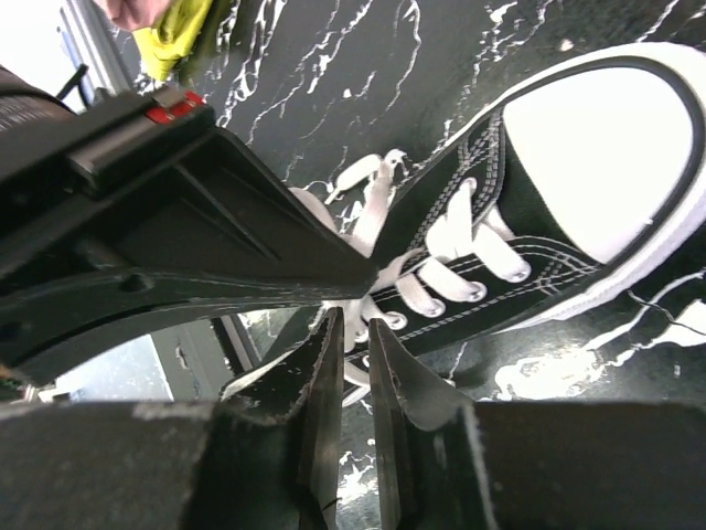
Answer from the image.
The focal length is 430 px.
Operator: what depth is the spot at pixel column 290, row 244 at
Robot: Somewhere near 15.6 cm.
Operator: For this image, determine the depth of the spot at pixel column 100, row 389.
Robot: Roughly 62.3 cm.
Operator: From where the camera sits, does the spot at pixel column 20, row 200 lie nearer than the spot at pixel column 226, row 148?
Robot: yes
